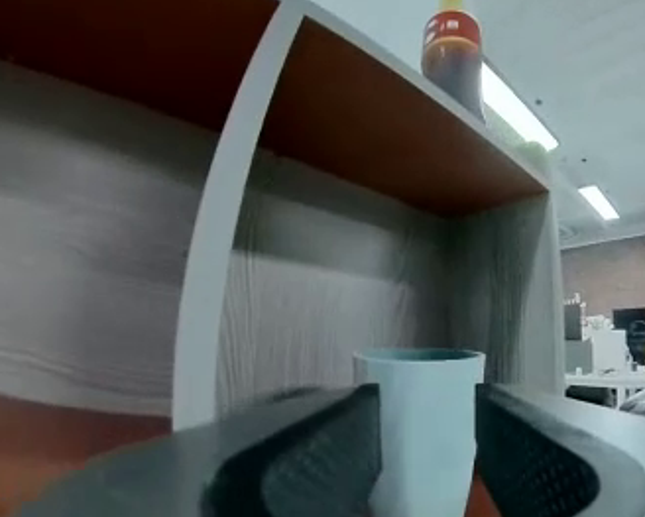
the spot at column 315, row 384 depth from viewpoint	0.24 metres
the spot at column 282, row 333 depth from viewpoint	0.23 metres
the spot at column 620, row 203 depth from viewpoint	2.55 metres
the spot at column 628, row 150 depth from viewpoint	1.74 metres
